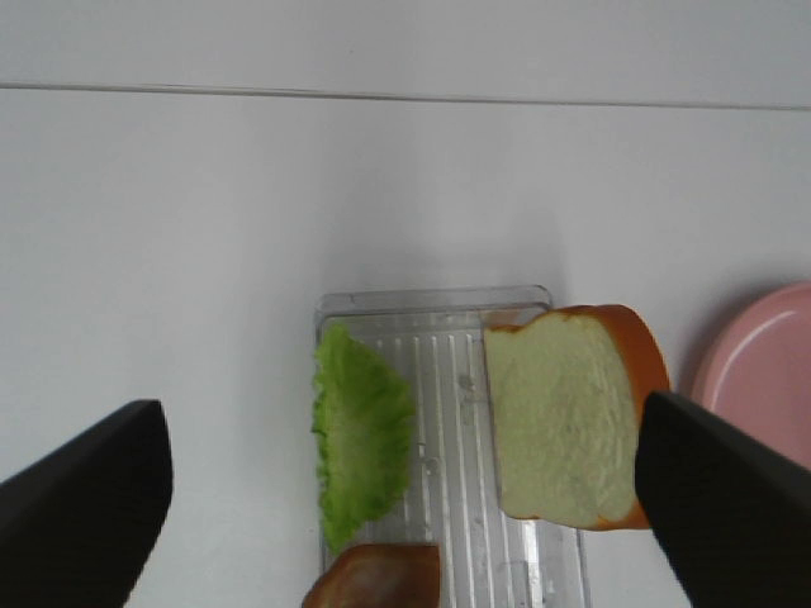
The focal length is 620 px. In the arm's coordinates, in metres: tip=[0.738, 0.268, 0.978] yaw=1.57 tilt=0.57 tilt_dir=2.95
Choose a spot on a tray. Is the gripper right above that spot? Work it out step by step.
Tray: at (504, 563)
Where the gripper would land: (341, 411)
Error right in the picture ~ 0.097 m
Error up in the picture ~ -0.083 m
Picture right, in the arm's axes = (cos(yaw), sin(yaw)) = (cos(1.57), sin(1.57)) = (0.001, 1.000)
Picture up, in the arm's axes = (-sin(yaw), cos(yaw)) = (-1.000, 0.001)
Move = error right * picture right + error up * picture up = 0.097 * (0.001, 1.000) + (-0.083) * (-1.000, 0.001) = (0.083, 0.097) m
Target = tip + move = (0.738, 0.268) + (0.083, 0.097) = (0.821, 0.365) m
Length of the move = sqrt(0.083**2 + 0.097**2) = 0.128 m
Lined up (within 0.02 m)? 0.128 >= 0.02, so no
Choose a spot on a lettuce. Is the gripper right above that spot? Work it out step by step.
Lettuce: at (364, 405)
Where the gripper would land: (341, 411)
Error right in the picture ~ 0.014 m
Error up in the picture ~ 0.003 m
Picture right, in the arm's axes = (cos(yaw), sin(yaw)) = (cos(1.57), sin(1.57)) = (0.001, 1.000)
Picture up, in the arm's axes = (-sin(yaw), cos(yaw)) = (-1.000, 0.001)
Move = error right * picture right + error up * picture up = 0.014 * (0.001, 1.000) + 0.003 * (-1.000, 0.001) = (-0.003, 0.014) m
Target = tip + move = (0.738, 0.268) + (-0.003, 0.014) = (0.735, 0.282) m
Length of the move = sqrt((-0.003)**2 + 0.014**2) = 0.014 m
Lined up (within 0.02 m)? 0.014 < 0.02, so yes
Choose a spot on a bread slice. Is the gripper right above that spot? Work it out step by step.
Bread slice: at (573, 374)
Where the gripper would land: (341, 411)
Error right in the picture ~ 0.101 m
Error up in the picture ~ 0.020 m
Picture right, in the arm's axes = (cos(yaw), sin(yaw)) = (cos(1.57), sin(1.57)) = (0.001, 1.000)
Picture up, in the arm's axes = (-sin(yaw), cos(yaw)) = (-1.000, 0.001)
Move = error right * picture right + error up * picture up = 0.101 * (0.001, 1.000) + 0.020 * (-1.000, 0.001) = (-0.020, 0.101) m
Target = tip + move = (0.738, 0.268) + (-0.020, 0.101) = (0.718, 0.369) m
Length of the move = sqrt((-0.020)**2 + 0.101**2) = 0.103 m
Lined up (within 0.02 m)? 0.103 >= 0.02, so no
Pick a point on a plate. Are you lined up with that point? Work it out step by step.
Plate: at (753, 376)
Where the gripper would land: (341, 411)
Error right in the picture ~ 0.261 m
Error up in the picture ~ 0.025 m
Picture right, in the arm's axes = (cos(yaw), sin(yaw)) = (cos(1.57), sin(1.57)) = (0.001, 1.000)
Picture up, in the arm's axes = (-sin(yaw), cos(yaw)) = (-1.000, 0.001)
Move = error right * picture right + error up * picture up = 0.261 * (0.001, 1.000) + 0.025 * (-1.000, 0.001) = (-0.025, 0.261) m
Target = tip + move = (0.738, 0.268) + (-0.025, 0.261) = (0.713, 0.529) m
Length of the move = sqrt((-0.025)**2 + 0.261**2) = 0.262 m
Lined up (within 0.02 m)? 0.262 >= 0.02, so no
